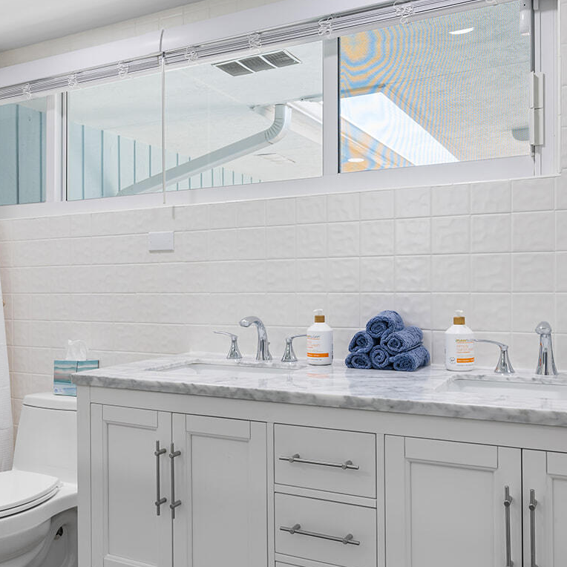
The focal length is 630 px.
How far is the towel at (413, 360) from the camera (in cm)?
180.2
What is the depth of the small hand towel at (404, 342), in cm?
178.8
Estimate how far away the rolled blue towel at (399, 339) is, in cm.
178.8
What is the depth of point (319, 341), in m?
1.853
